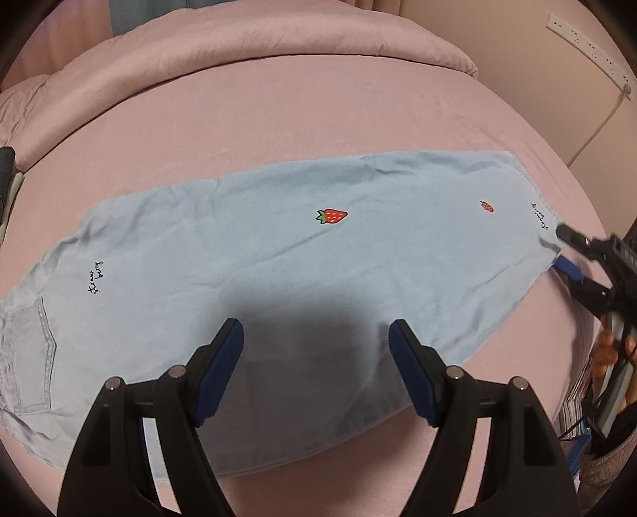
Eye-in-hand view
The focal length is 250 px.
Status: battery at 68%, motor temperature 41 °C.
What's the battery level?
68%
camera to the point seen at <279, 278> distance pls
Use cm. Just the number.
13.2
How far back from the lens is the pink bed seen at <319, 111> (cm)? Just the number.
22.4
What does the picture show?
A light blue garment with strawberry designs is spread on a pink bed, with black and blue grippers in view and a hand at the right edge.
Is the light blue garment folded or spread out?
It is spread out mostly flat.
Report the point-to-point distance between the point seen at <279, 278> and the pink bed seen at <319, 111>. Use cm. Just the number.
19.1
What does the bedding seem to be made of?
It seems to be made of soft woven fabric.
camera to the spot at pixel <319, 357> distance pls
Use cm. Just the number.
11.3
